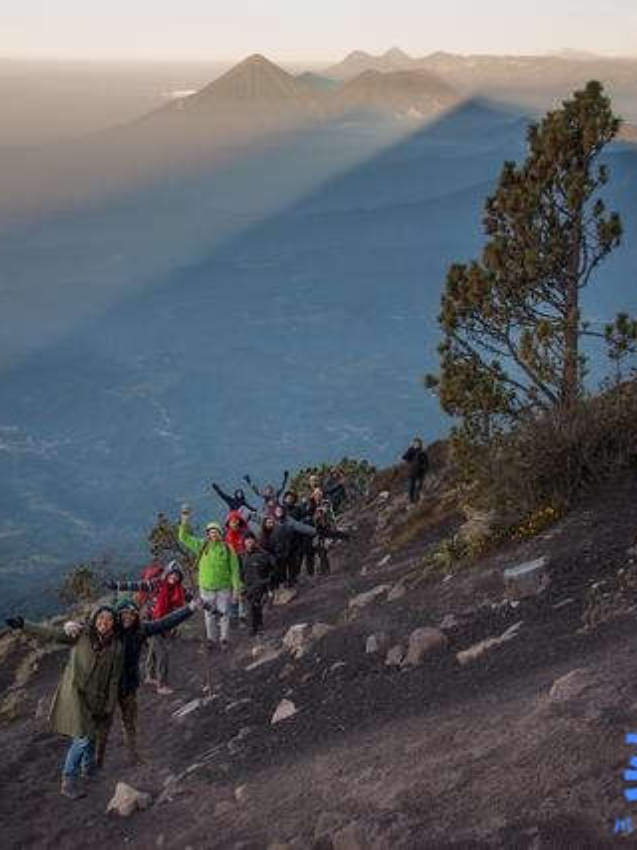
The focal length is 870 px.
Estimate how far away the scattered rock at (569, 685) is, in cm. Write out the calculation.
Edge pixels: (547, 694), (590, 675)
Actual size ≈ 36.7 cm
Apparent size = √((590 − 547)² + (694 − 675)²) = 47 px
Distance from the camera = focal length × actual size ÷ apparent size = 870 × 36.7 ÷ 47 = 679.3 cm
